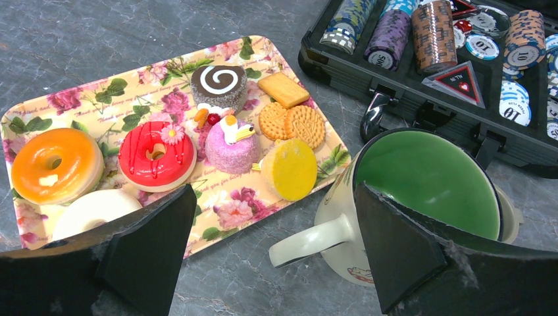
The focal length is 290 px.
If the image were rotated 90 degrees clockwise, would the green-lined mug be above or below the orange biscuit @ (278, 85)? Below
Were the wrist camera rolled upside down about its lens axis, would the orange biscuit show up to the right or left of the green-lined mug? Right
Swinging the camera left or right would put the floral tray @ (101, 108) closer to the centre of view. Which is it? Left
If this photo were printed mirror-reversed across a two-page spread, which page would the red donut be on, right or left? Right
